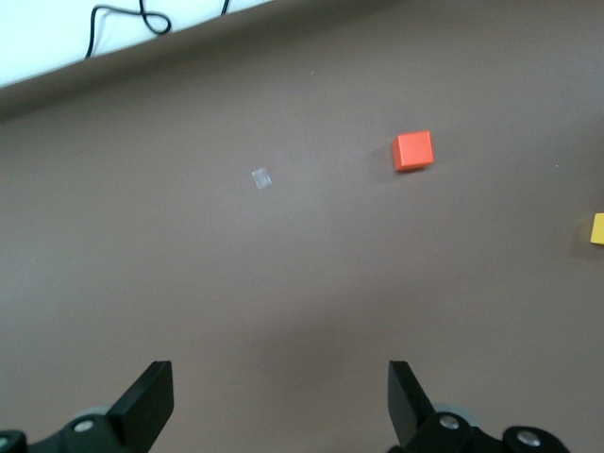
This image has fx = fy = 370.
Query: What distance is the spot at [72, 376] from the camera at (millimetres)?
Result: 626 millimetres
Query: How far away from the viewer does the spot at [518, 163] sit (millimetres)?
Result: 593 millimetres
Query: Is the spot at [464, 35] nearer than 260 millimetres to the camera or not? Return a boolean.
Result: false
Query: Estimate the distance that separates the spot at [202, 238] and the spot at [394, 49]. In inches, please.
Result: 17.5 inches
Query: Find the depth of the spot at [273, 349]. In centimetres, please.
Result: 61.3 centimetres
